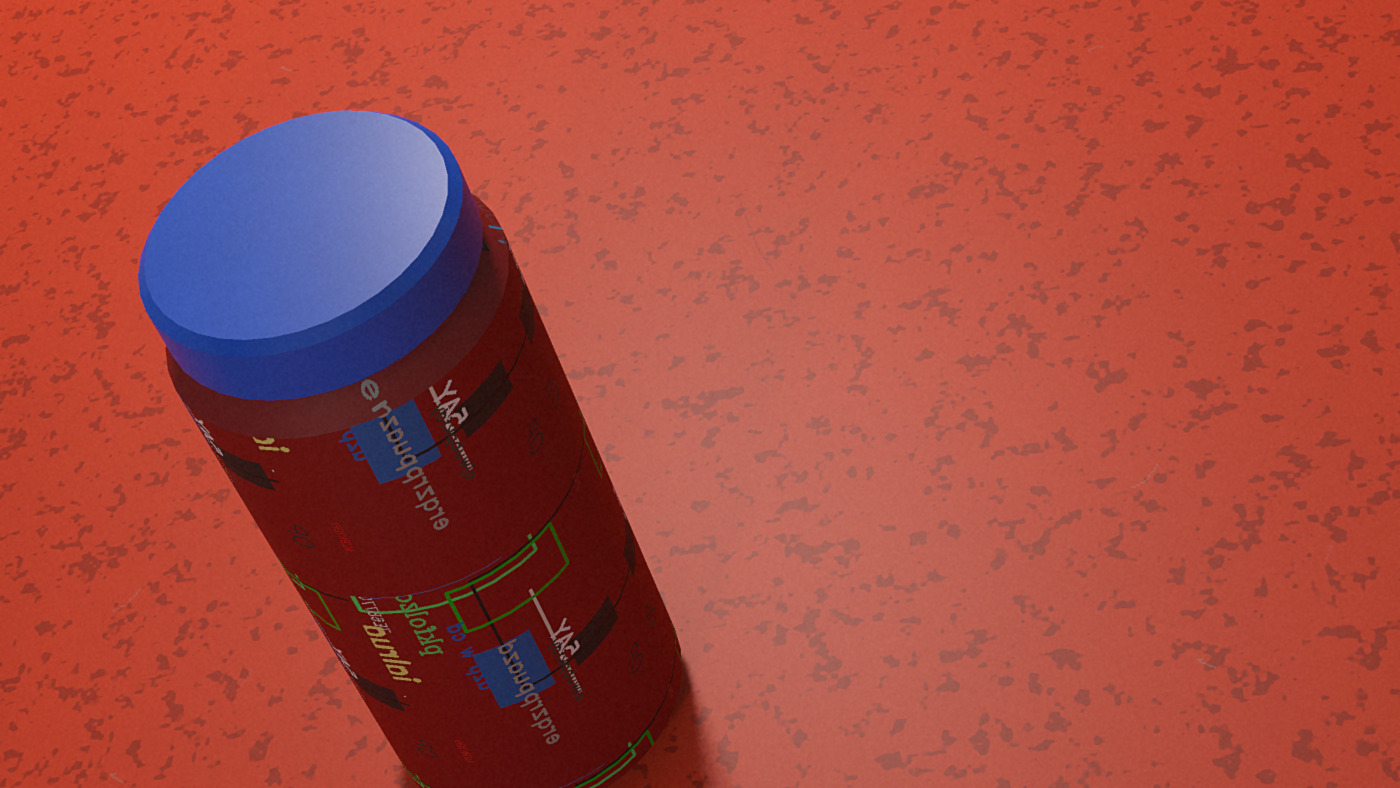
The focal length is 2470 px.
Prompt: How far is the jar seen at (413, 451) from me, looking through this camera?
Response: approximately 42.4 centimeters

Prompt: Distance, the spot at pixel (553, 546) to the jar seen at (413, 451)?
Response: approximately 4.5 centimeters

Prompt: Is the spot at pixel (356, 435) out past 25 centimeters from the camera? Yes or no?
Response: yes

